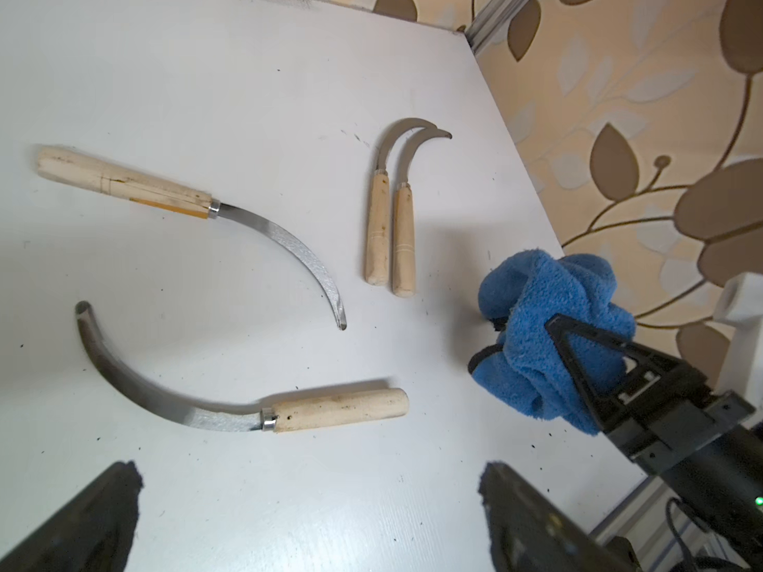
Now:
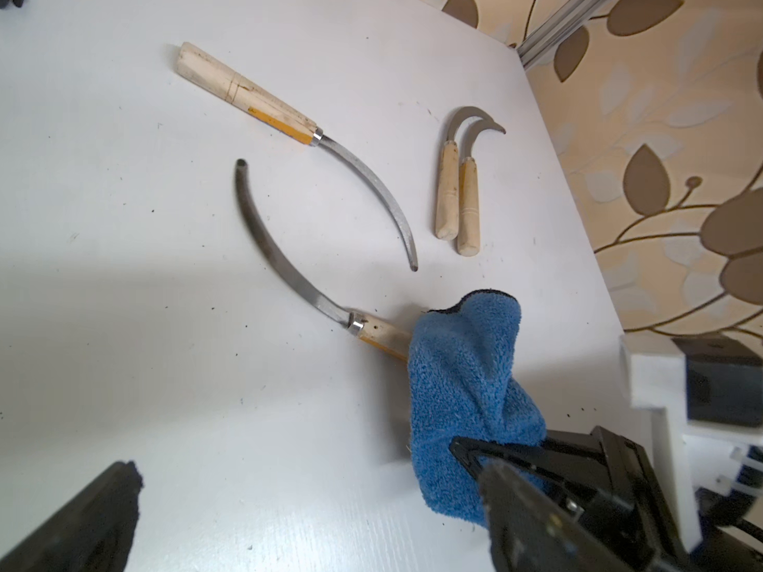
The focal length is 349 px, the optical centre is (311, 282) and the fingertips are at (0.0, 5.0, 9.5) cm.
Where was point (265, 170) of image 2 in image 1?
[155, 260]
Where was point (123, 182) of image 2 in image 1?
out of view
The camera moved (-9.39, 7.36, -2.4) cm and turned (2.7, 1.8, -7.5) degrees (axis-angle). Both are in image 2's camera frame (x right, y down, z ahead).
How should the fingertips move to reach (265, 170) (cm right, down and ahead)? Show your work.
In image 1: (155, 260)
Lens distortion: small
Without the rotation = (155, 260) rotated by (-2.7, -1.8, 7.5) degrees = (145, 255)
Disparity in x = 145 - 265 = -120 px
Pixels from centre = 145 - 311 = -166 px
Depth = (focal length * move right - pixels from centre * move ahead) / disparity = (349 * (-9.39) - (-166) * (-2.4)) / (-120) = (-3277.11 - 398.4) / (-120) = -3675.51 / (-120) = 30.6 cm
Right of the camera: about -4.1 cm
Down from the camera: about -9.3 cm
Offset = (right, down, depth) - fingertips = (-4.1, -9.3, 30.6) - (0.0, 5.0, 9.5) = (-4.1, -14.3, 21.1) cm
Is that point where the fingertips would close? no
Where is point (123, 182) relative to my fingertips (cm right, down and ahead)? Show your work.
In image 1: out of view, so can't triangulate
Depth by eye: about 24.8 cm
Right of the camera: about -13.4 cm
Down from the camera: about -6.7 cm
Offset = (right, down, depth) - fingertips = (-13.4, -6.7, 24.8) - (0.0, 5.0, 9.5) = (-13.4, -11.7, 15.3) cm
Is that point where the fingertips would close? no
